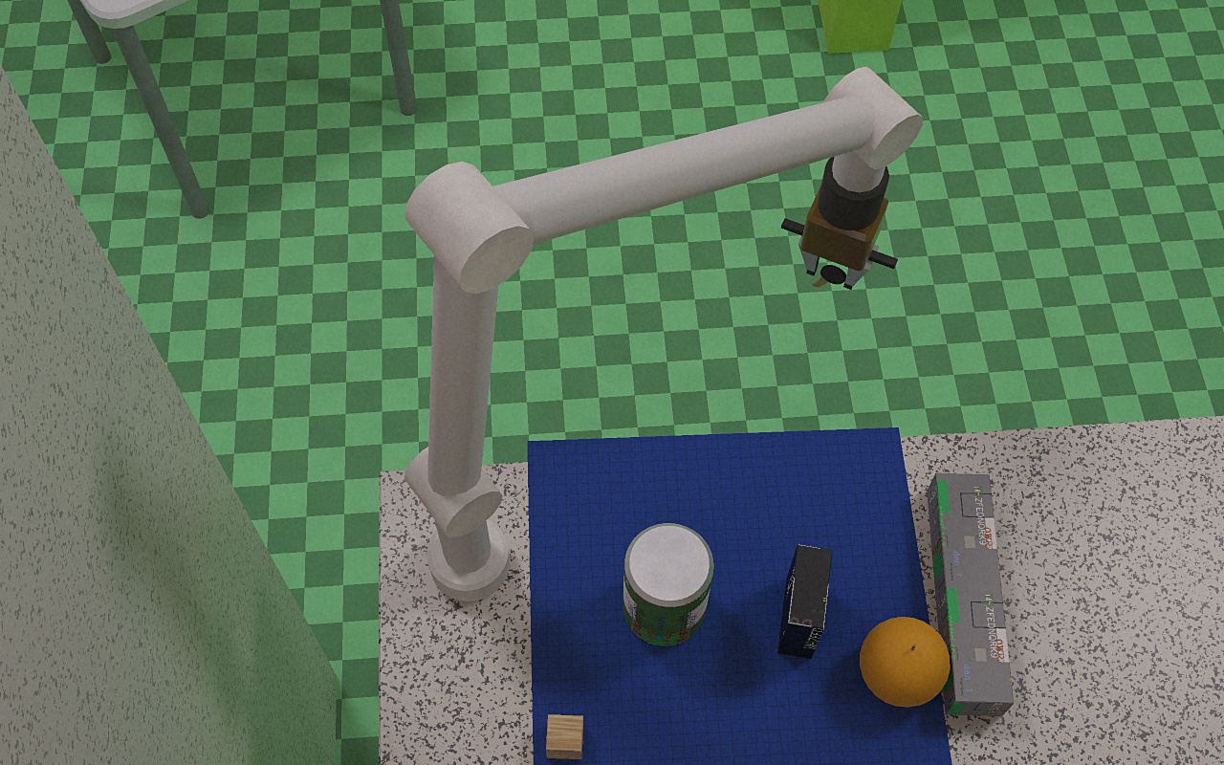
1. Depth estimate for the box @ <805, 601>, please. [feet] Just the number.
4
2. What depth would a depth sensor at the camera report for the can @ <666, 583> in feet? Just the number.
4
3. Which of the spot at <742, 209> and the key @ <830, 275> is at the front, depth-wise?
key @ <830, 275>
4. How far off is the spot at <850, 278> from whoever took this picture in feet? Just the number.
4
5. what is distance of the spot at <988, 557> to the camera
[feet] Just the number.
4
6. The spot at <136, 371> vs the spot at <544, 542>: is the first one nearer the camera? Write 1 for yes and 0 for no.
1
